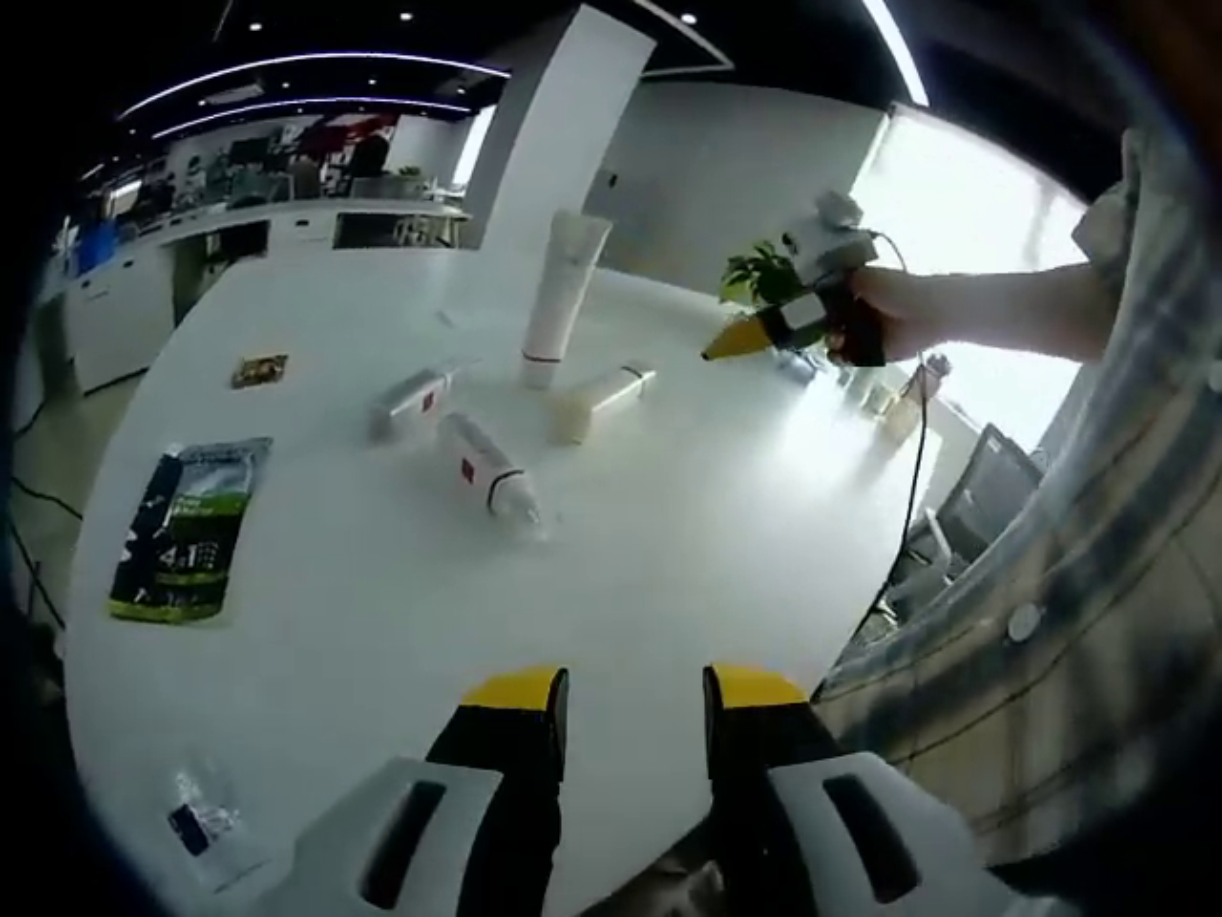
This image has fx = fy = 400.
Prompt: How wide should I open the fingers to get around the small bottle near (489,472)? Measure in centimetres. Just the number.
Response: 3.2

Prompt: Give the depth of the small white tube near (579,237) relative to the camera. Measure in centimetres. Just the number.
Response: 32.2

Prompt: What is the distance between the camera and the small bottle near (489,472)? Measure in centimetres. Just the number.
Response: 25.1

